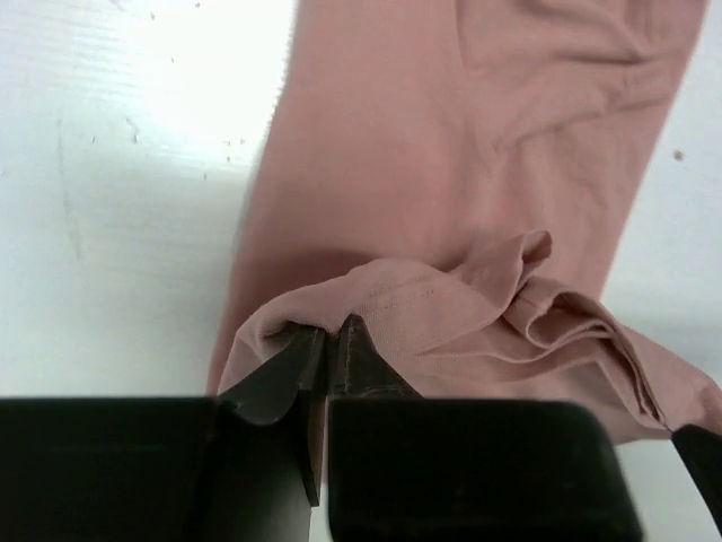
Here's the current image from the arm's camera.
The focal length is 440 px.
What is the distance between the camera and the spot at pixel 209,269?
226 mm
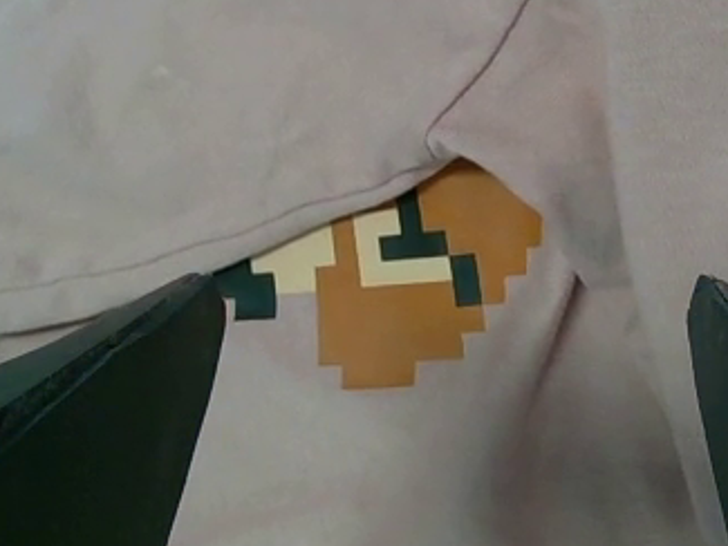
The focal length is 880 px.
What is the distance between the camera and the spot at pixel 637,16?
164 mm
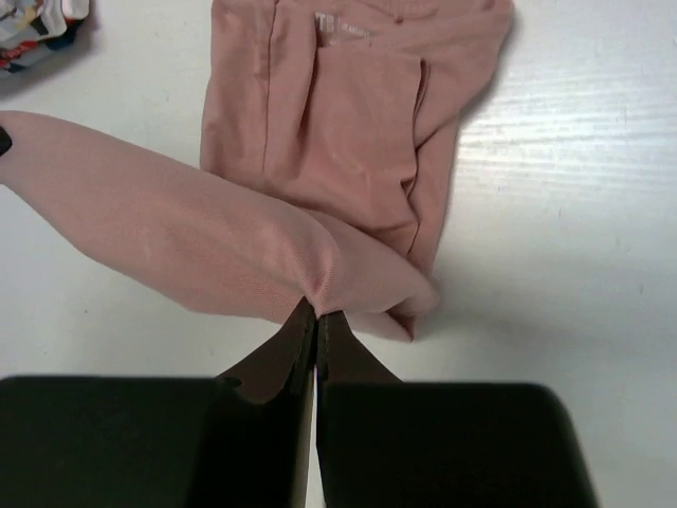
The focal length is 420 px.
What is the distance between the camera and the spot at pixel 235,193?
199 mm
